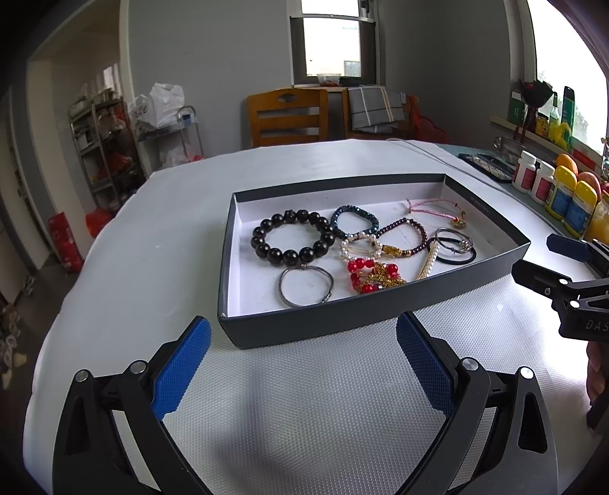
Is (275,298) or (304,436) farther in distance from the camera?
(275,298)

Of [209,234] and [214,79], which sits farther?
[214,79]

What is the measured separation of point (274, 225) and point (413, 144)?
0.52 metres

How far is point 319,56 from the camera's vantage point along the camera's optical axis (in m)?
1.01

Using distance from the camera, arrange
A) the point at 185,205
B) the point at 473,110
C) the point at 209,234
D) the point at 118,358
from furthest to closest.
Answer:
the point at 473,110 → the point at 185,205 → the point at 209,234 → the point at 118,358

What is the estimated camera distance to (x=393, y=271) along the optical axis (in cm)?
19.2

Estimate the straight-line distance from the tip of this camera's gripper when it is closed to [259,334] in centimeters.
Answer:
3.5

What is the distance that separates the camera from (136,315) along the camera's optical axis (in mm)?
175

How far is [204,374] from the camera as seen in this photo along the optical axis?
5.42 inches

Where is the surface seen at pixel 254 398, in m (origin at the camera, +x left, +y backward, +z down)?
(0.031, -0.126, 0.093)

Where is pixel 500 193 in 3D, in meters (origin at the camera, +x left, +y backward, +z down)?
(-0.393, -0.337, -0.117)

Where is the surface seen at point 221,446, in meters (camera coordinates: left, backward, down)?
(0.050, -0.099, 0.118)

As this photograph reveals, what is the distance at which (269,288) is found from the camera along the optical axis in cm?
19.6

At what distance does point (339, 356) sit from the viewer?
147 millimetres

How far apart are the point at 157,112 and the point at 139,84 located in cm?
41.5

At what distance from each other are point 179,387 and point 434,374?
0.315 ft

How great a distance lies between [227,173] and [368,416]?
0.44 meters

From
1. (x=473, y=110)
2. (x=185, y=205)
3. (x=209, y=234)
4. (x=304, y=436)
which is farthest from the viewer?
(x=473, y=110)

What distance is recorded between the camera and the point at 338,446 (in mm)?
99

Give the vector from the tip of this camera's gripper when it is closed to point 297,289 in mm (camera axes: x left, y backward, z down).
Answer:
(6, -62, -3)

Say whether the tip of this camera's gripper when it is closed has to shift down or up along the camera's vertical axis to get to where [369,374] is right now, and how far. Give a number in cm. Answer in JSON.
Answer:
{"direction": "down", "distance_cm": 4.6}

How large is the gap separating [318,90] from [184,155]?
74.0cm

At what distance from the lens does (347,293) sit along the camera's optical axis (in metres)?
0.19

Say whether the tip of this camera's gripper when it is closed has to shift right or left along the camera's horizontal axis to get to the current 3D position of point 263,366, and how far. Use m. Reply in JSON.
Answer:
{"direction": "left", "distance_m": 0.027}

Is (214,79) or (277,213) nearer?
(277,213)

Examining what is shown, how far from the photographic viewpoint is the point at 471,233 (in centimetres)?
23.9

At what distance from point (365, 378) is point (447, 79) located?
1495 millimetres
